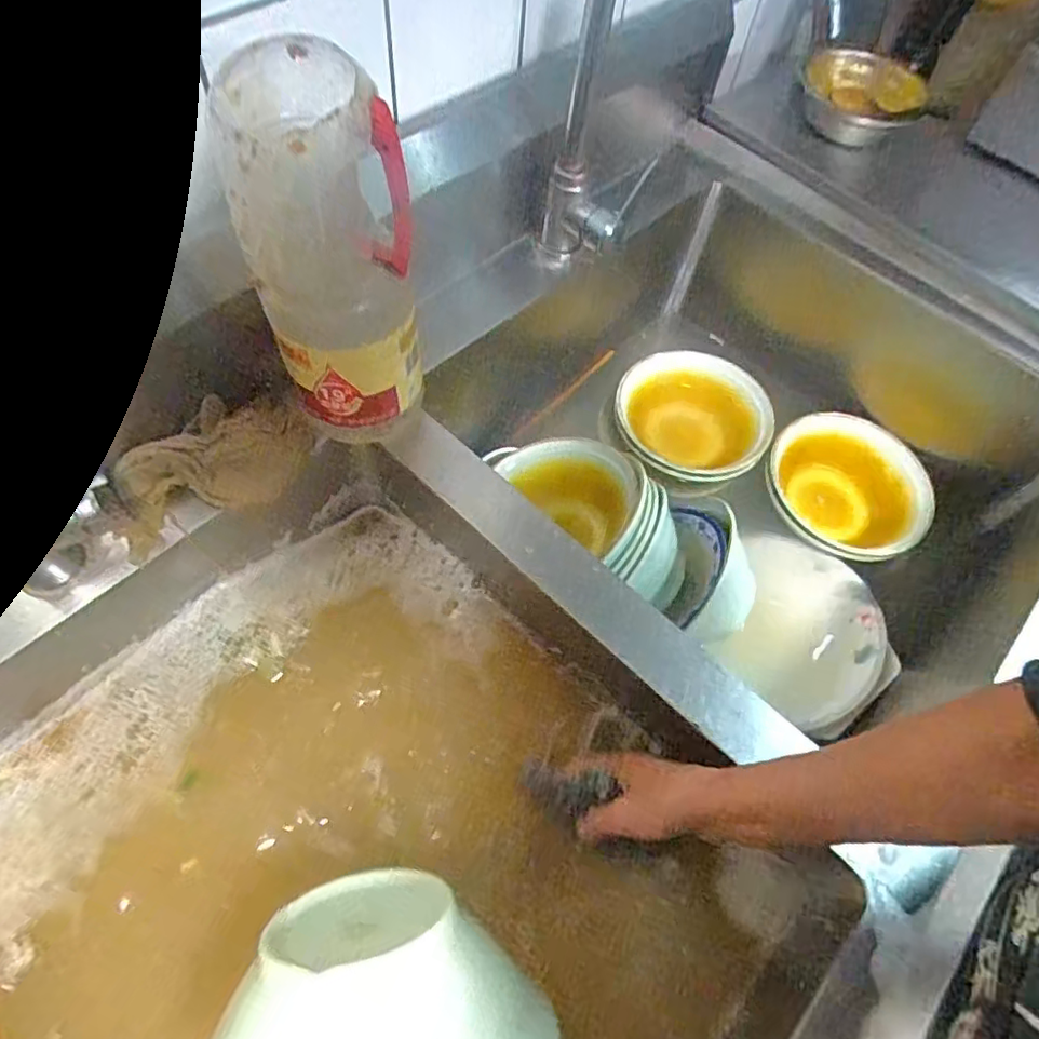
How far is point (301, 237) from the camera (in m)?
0.410
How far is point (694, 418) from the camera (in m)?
0.829
